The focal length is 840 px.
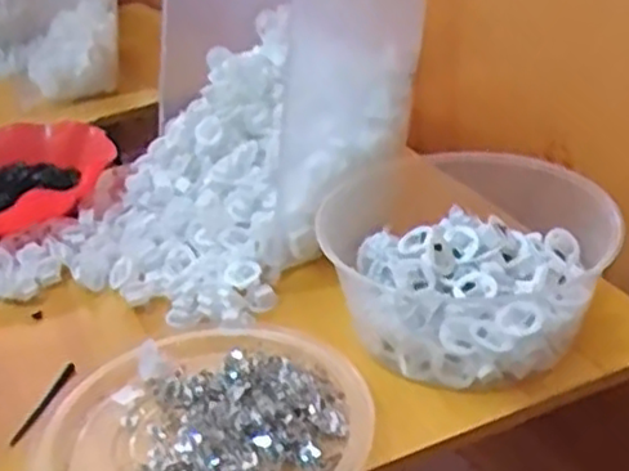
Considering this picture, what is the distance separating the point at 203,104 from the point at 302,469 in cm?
52.9

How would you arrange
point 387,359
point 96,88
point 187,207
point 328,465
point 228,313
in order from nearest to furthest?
point 328,465 → point 387,359 → point 228,313 → point 187,207 → point 96,88

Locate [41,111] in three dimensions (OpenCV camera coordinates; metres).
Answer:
(-0.440, -0.201, 1.357)

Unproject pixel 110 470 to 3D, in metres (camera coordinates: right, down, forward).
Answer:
(-0.146, 0.168, 0.602)

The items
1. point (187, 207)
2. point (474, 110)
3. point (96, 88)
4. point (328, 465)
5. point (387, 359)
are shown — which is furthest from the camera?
point (96, 88)

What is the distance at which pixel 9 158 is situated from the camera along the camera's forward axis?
1.022 metres

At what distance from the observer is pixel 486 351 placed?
2.045 ft

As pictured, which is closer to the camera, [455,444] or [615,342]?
[455,444]

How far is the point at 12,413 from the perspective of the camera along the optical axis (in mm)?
778

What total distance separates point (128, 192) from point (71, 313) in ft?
0.564

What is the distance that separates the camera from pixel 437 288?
2.237ft

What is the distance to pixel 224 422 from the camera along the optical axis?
2.021 feet

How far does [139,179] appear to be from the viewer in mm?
924

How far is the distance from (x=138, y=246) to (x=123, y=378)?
0.199 meters

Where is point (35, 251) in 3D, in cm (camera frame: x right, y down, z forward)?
(-27.6, 1.6, 83.1)

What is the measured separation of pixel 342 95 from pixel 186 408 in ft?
1.127

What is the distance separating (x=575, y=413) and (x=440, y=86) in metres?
0.461

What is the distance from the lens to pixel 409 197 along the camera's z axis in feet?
2.556

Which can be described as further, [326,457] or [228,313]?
[228,313]

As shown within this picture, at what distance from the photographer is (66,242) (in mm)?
857

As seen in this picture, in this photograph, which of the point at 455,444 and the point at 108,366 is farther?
the point at 108,366

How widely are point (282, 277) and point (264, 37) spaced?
34.3cm

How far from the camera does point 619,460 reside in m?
1.120
